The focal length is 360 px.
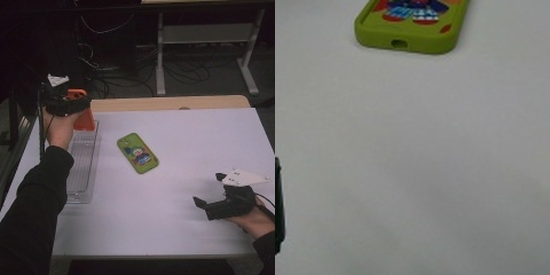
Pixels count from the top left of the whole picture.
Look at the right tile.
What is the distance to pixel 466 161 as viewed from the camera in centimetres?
18.9

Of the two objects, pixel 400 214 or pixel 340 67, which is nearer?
pixel 400 214

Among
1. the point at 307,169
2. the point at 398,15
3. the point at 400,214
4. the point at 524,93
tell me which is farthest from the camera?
the point at 398,15

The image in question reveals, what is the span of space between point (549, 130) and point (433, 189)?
7.7 cm

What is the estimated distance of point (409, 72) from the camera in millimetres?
243

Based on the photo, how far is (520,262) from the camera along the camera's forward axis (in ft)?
0.492

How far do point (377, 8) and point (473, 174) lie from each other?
6.55 inches

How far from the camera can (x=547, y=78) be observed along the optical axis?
23.2 cm

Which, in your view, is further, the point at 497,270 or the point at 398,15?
the point at 398,15

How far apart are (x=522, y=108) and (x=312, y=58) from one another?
15.0 cm

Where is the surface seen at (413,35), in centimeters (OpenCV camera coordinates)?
(0.1, -7.0, 25.0)

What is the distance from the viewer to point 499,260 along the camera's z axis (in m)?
0.151

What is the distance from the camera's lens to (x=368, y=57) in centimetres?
25.8

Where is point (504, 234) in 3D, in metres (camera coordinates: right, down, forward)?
(0.041, 0.043, 0.159)

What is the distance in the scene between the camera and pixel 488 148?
194 mm

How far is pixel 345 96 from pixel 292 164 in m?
0.058

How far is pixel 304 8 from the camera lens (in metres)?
0.312
